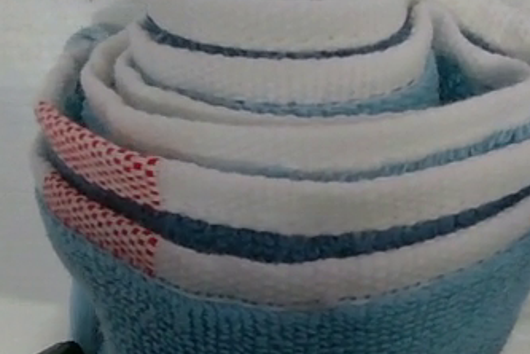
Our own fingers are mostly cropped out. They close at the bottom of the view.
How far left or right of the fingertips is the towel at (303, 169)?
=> right by 0.009 m
